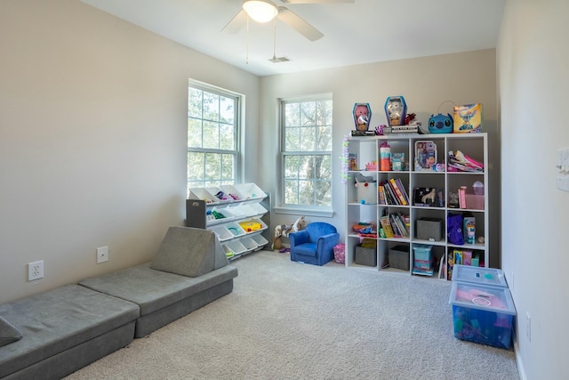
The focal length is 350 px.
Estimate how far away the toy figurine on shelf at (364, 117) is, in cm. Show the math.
Opposite edges: (363, 102), (363, 135)
Real size ≈ 38.1 cm
Size in the image = 135 - 102 = 33 px
Depth = focal length × real size / size in the image = 350 × 38.1 / 33 = 404.1 cm
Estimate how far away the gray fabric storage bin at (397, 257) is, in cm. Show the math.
Opposite edges: (400, 244), (400, 269)
Real size ≈ 28.6 cm
Size in the image = 269 - 244 = 25 px
Depth = focal length × real size / size in the image = 350 × 28.6 / 25 = 400.4 cm
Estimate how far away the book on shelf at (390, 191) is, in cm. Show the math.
Opposite edges: (385, 181), (394, 205)
Real size ≈ 28.7 cm
Size in the image = √((394 - 385)² + (205 - 181)²) = 26 px
Depth = focal length × real size / size in the image = 350 × 28.7 / 26 = 386.3 cm
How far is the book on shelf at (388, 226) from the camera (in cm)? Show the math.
Opposite edges: (383, 216), (389, 238)
Real size ≈ 26.4 cm
Size in the image = √((389 - 383)² + (238 - 216)²) = 23 px
Depth = focal length × real size / size in the image = 350 × 26.4 / 23 = 401.7 cm
